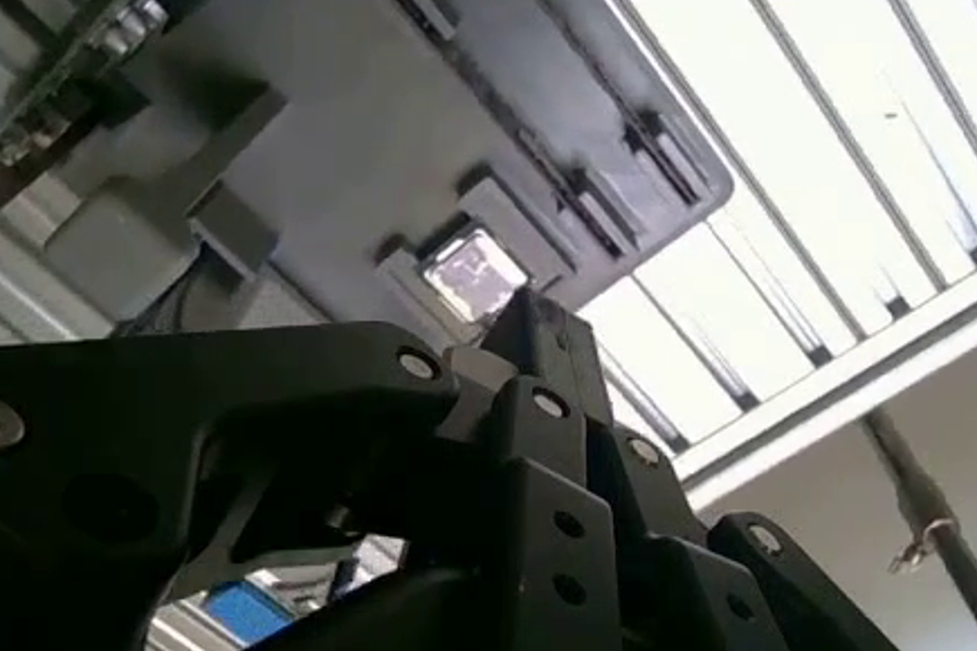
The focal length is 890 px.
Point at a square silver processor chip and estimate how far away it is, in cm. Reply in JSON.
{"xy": [472, 270], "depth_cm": 36.6}
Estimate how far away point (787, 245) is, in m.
0.381
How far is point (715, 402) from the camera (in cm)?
42.3
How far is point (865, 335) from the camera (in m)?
0.403
